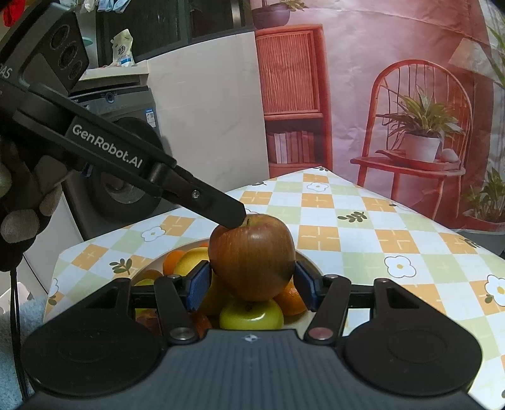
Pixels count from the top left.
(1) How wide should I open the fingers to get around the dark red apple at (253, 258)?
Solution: About 0.049 m
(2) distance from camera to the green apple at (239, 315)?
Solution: About 0.140 m
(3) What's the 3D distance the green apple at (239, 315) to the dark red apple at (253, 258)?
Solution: About 0.047 m
